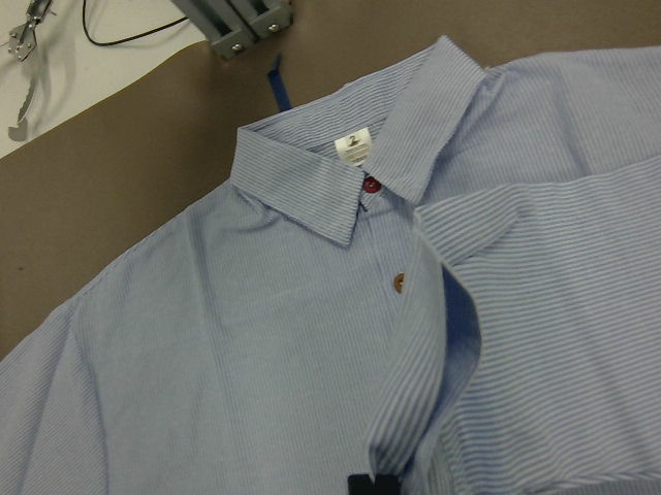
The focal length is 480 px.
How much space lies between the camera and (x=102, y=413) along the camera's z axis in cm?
36.8

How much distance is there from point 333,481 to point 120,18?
0.576 metres

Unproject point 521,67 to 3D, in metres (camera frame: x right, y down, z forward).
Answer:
(0.122, -0.115, 0.307)

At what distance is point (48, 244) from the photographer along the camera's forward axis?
1.371 feet

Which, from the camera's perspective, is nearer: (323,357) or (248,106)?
(323,357)

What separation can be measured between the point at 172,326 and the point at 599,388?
285 mm

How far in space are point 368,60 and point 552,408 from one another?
0.847ft

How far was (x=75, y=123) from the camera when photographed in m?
0.431

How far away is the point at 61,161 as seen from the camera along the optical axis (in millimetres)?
430

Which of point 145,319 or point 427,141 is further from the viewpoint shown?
point 145,319

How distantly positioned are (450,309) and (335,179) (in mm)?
165

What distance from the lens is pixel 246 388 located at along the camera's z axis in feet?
1.090

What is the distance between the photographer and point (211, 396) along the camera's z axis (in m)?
0.340

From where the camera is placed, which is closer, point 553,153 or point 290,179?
point 553,153

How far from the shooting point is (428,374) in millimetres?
168

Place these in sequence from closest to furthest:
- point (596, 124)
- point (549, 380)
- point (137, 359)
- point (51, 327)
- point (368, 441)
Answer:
point (368, 441) < point (549, 380) < point (596, 124) < point (137, 359) < point (51, 327)

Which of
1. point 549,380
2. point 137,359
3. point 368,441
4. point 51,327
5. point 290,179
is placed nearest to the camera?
point 368,441

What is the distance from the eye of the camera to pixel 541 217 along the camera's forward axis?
28.2cm

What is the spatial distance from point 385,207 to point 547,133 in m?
0.110

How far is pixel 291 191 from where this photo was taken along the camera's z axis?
343 millimetres

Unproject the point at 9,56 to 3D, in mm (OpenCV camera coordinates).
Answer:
(-432, -255, 637)

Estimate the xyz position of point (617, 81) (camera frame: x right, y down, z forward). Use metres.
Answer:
(0.173, -0.100, 0.289)

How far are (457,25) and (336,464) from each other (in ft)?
1.001
